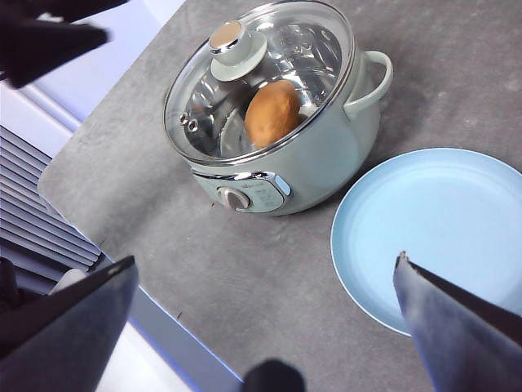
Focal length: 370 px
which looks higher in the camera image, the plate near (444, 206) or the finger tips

In the camera image, the plate near (444, 206) appears higher than the finger tips.

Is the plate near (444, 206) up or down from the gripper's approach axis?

In the gripper's frame, the vertical direction toward the plate near (444, 206) is down.

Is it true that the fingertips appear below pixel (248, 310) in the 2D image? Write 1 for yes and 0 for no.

0.

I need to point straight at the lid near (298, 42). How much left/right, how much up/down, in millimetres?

39 mm right and 82 mm up, then it's aligned.

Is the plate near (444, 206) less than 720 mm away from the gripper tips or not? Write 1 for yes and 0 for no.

1

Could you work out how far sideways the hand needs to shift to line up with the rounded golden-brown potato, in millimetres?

About 5 mm right.

